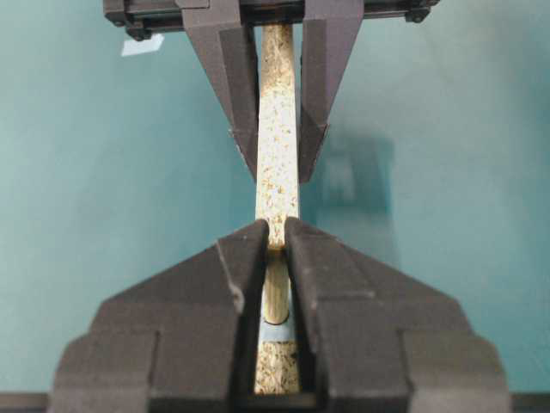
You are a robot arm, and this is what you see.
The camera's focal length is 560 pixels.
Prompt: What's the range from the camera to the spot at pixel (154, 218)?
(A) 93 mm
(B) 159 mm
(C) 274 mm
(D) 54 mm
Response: (C) 274 mm

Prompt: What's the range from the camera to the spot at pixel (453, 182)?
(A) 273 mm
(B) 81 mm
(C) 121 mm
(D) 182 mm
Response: (A) 273 mm

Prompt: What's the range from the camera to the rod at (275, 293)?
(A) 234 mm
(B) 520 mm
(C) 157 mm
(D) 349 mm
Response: (C) 157 mm

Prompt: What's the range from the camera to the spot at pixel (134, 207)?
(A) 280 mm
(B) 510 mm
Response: (A) 280 mm

